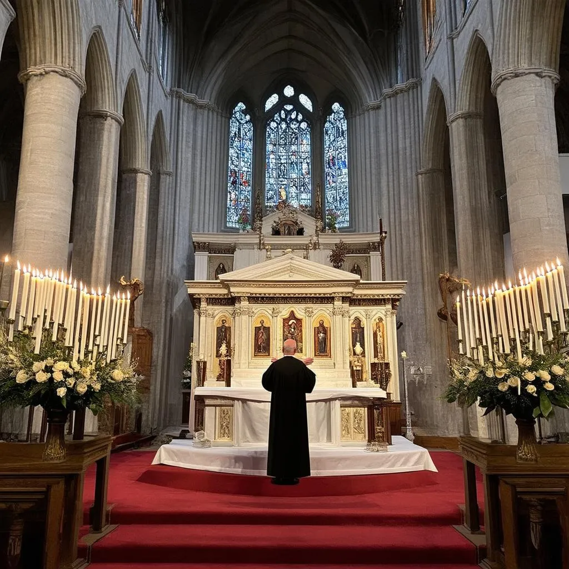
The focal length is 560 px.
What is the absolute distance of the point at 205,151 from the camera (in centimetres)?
2255

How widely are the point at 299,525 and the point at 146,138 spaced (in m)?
13.8

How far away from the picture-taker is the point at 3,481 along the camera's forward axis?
15.0 feet

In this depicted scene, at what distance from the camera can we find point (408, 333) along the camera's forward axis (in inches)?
699

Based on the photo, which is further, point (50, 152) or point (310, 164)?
point (310, 164)

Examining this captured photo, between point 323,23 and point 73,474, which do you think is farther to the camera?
point 323,23

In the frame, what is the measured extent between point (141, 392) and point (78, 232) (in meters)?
4.64

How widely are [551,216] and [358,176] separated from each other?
13353 mm

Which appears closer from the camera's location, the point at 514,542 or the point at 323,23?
the point at 514,542

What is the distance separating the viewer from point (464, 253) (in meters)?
14.2

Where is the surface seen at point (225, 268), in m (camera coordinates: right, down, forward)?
(-2.04, -0.55, 19.38)

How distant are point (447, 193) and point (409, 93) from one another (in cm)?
390

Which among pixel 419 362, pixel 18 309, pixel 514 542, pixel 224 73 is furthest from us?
pixel 224 73

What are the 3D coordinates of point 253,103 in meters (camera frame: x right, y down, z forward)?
(-1.48, -8.51, 26.39)

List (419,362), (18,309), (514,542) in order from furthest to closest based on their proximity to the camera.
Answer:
(419,362)
(18,309)
(514,542)

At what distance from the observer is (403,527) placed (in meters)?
5.80

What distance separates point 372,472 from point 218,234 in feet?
43.3

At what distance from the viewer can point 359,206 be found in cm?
2309

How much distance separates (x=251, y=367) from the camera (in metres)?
13.3

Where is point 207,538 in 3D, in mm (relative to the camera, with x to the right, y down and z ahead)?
(-727, 2400, 5297)

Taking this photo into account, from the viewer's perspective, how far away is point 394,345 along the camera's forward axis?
13.8 m

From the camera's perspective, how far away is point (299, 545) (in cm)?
511

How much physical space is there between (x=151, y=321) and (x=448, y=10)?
42.0ft
